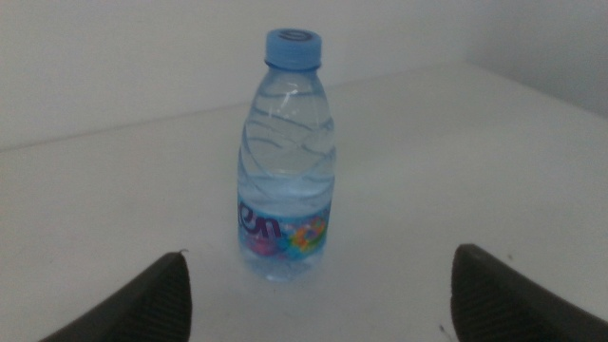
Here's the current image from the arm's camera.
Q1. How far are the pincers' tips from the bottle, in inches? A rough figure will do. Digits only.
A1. 5

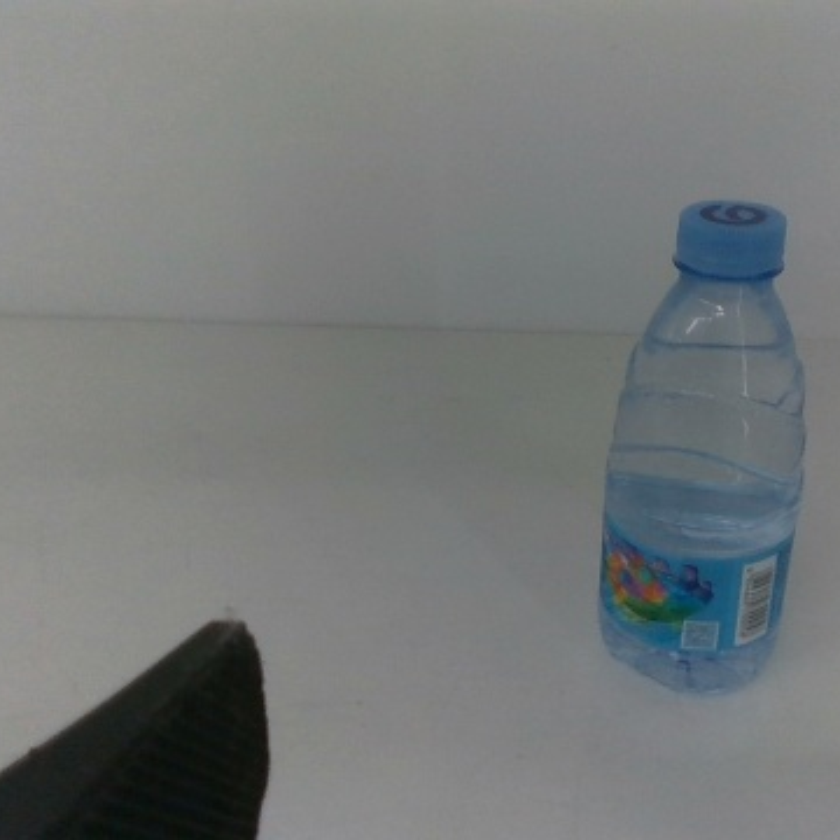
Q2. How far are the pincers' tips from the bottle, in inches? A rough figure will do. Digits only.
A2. 8

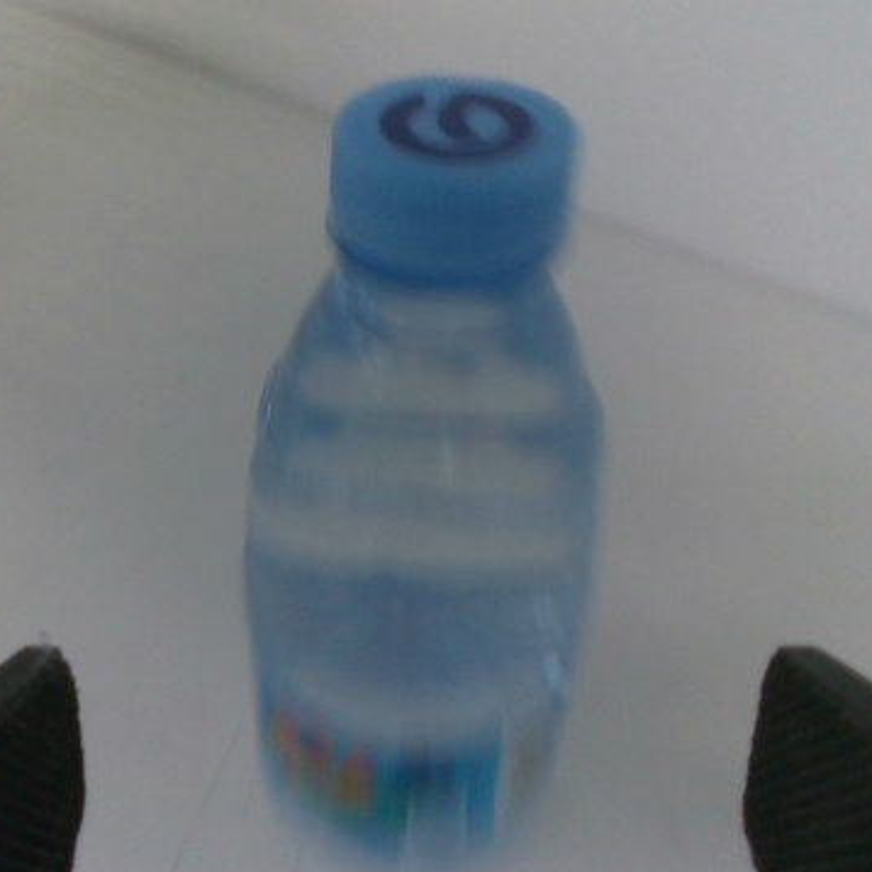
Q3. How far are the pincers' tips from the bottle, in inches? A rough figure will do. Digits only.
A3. 4

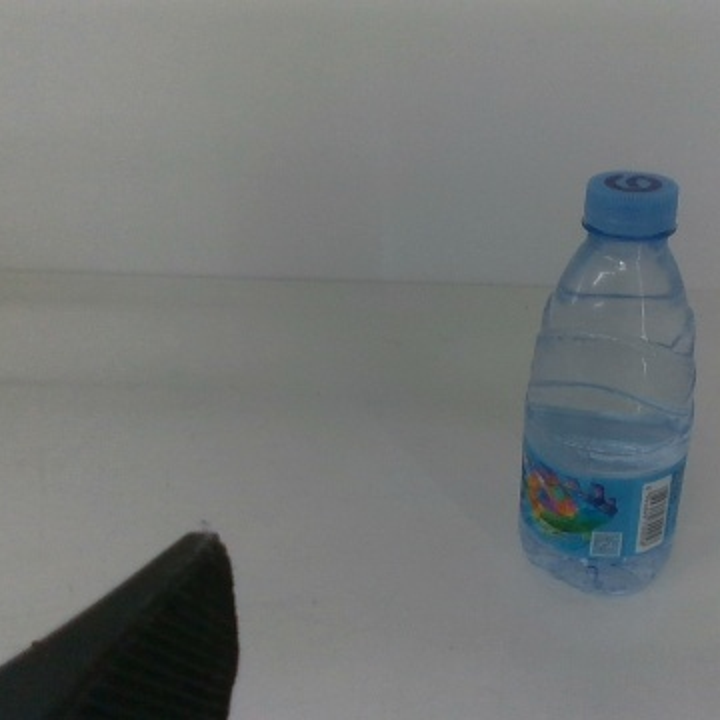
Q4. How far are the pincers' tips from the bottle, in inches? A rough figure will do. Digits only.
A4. 8

